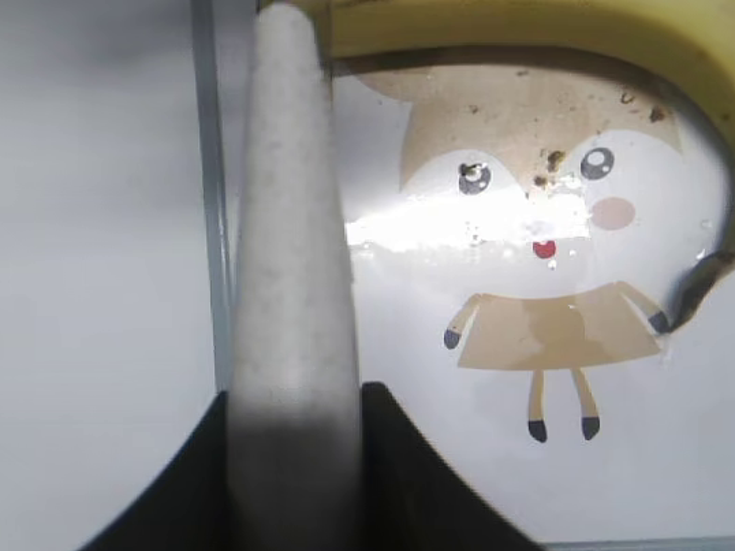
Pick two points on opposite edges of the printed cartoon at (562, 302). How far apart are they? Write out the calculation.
Physical size ~ 12.5 cm
Edge pixels: (510, 60), (592, 437)
Apparent size = sqrt((592 - 510)**2 + (437 - 60)**2) = 386 px
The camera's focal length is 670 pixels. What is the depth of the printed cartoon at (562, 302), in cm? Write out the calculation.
Depth = focal length * physical size / apparent size = 670 * 12.5 / 386 = 21.7 cm
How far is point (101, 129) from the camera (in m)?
0.255
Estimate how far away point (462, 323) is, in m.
0.222
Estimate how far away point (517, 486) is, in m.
0.216
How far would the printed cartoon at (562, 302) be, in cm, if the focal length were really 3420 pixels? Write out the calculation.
Depth = focal length * physical size / apparent size = 3420 * 12.5 / 386 = 110.8 cm
